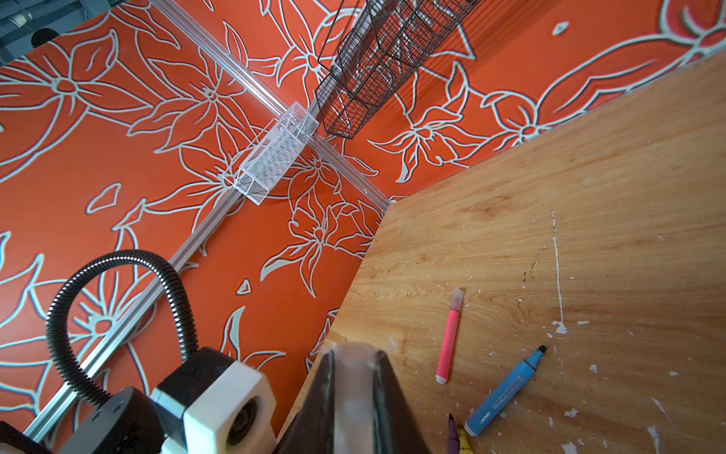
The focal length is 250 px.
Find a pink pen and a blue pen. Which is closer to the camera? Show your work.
Pink pen: at (447, 341), depth ≈ 37.5 cm
Blue pen: at (507, 389), depth ≈ 27.8 cm
Depths: 27.8 < 37.5
Answer: blue pen
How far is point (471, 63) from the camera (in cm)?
49.8
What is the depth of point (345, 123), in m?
0.739
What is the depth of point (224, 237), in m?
0.687
